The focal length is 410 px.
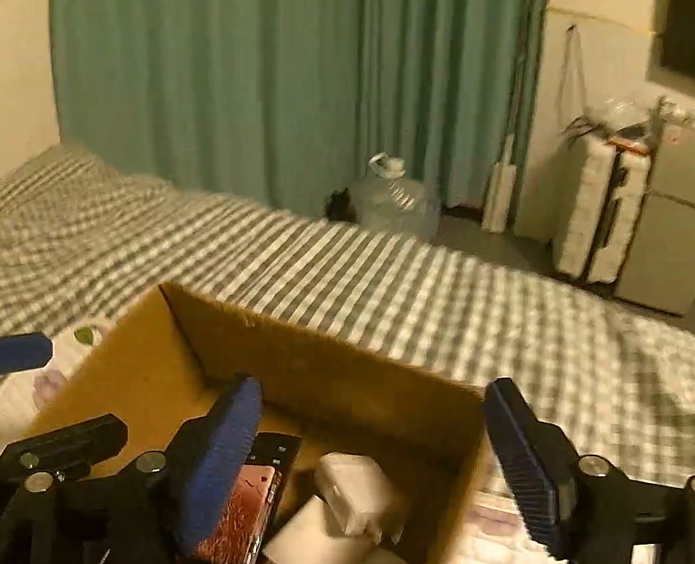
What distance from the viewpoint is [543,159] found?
1777mm

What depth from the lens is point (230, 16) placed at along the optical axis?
1138 mm

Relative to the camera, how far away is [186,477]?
0.249 ft

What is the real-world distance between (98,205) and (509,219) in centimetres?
193.6

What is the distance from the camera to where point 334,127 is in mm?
1964

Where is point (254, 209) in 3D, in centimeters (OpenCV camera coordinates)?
(-12.7, -9.7, 54.6)

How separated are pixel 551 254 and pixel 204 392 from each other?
1.919 metres

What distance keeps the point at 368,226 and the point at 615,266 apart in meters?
1.036

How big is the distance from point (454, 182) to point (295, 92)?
951 millimetres

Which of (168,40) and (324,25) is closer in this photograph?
(168,40)

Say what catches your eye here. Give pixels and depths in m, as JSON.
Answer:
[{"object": "white charger", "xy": [354, 487], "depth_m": 0.217}]

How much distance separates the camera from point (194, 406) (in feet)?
0.996

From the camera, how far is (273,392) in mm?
282

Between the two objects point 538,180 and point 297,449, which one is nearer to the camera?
point 297,449

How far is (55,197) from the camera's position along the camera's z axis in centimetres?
62.1

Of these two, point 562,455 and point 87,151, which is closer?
point 562,455

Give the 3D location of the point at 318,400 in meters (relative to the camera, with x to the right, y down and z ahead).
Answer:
(-0.019, 0.077, 0.262)

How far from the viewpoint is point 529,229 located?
1.990m
